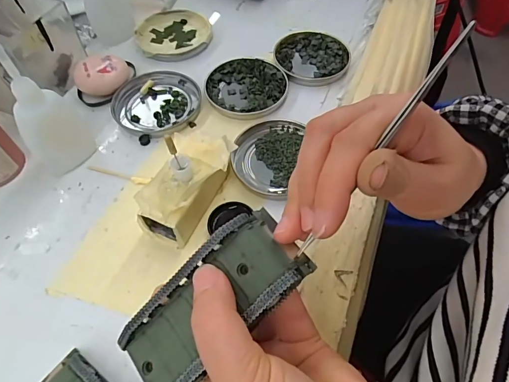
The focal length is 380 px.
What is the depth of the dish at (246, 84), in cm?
37.0
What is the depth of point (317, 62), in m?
0.39
